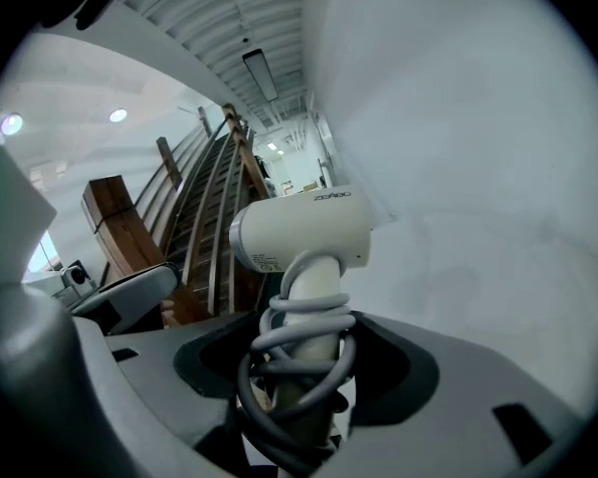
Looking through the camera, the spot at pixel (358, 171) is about 151 cm away.
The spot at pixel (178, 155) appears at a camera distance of 226 cm.
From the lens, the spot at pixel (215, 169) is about 117 cm away.
